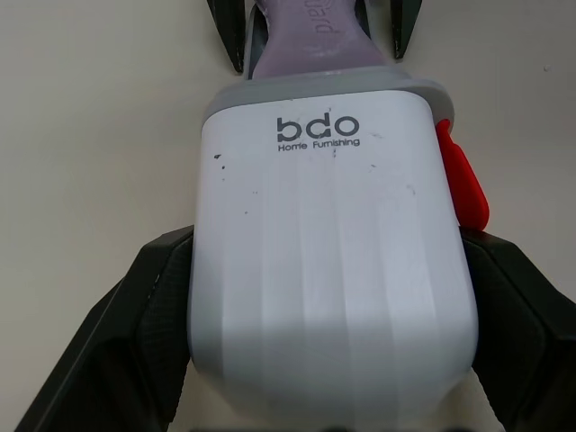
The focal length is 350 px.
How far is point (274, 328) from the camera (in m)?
0.066
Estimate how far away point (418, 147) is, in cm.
8.1
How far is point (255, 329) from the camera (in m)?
0.066
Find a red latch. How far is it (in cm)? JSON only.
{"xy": [471, 204], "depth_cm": 9.0}
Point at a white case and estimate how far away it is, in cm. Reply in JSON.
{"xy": [333, 306], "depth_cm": 6.6}
